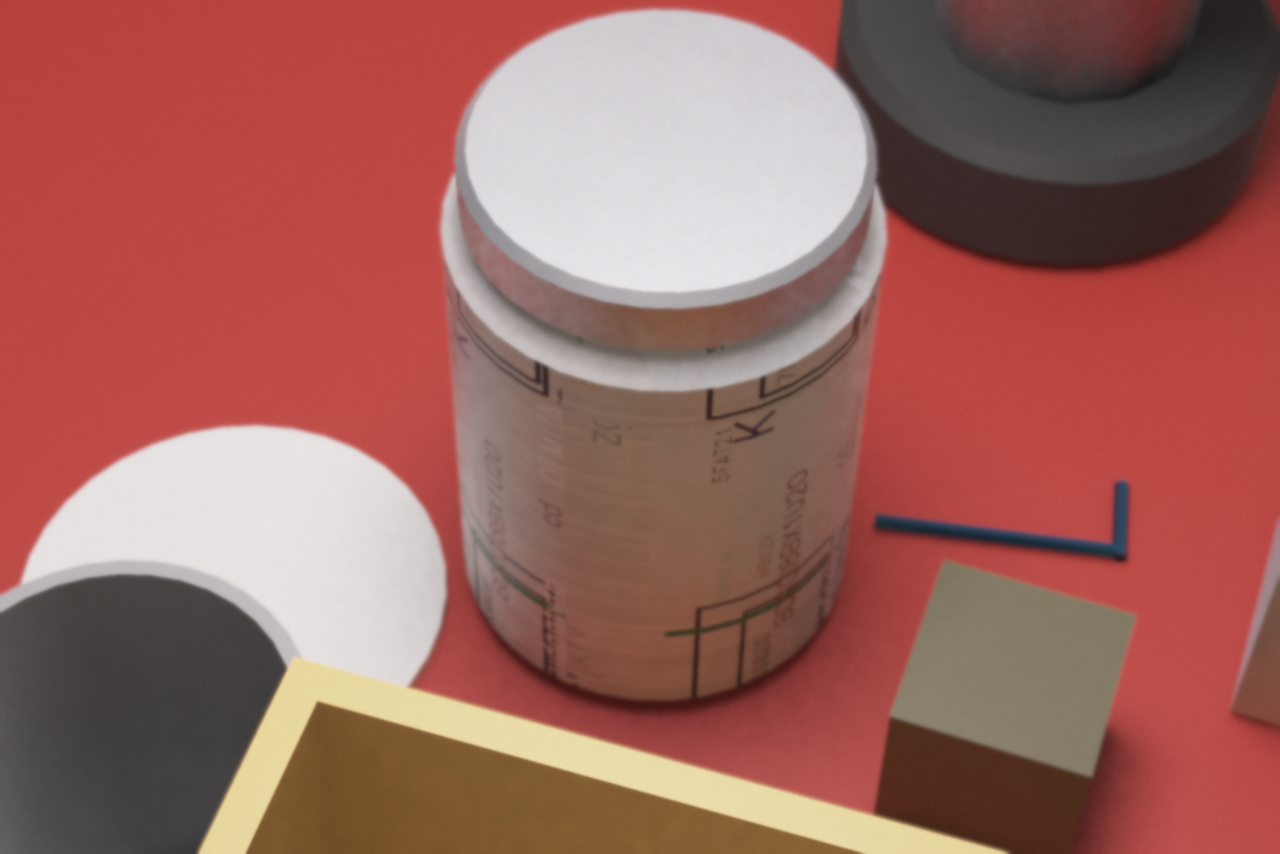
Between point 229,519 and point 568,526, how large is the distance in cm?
10.4

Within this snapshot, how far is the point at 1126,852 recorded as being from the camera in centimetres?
49.5

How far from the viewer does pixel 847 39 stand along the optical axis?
1.966 ft

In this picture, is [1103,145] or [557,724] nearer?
[557,724]

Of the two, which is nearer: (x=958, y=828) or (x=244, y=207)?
(x=958, y=828)

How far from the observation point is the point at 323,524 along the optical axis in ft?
1.769

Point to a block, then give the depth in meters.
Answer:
[1001,713], 0.469 meters

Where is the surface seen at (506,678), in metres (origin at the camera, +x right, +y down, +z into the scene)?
(-0.028, 0.053, 0.519)

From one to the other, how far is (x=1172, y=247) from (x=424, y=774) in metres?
0.291

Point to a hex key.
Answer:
(1027, 538)

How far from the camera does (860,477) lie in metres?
0.555

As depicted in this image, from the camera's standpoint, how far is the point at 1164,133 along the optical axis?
57.6cm

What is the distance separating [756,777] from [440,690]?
69 millimetres

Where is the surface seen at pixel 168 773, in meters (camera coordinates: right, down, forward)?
(-0.089, 0.065, 0.464)

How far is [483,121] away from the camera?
0.446 meters

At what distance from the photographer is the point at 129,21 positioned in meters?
0.648

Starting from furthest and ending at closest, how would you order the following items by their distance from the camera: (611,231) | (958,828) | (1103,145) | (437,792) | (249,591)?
(1103,145) > (249,591) > (958,828) > (611,231) > (437,792)

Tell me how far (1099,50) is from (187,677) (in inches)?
10.30

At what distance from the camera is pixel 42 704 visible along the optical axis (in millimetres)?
439
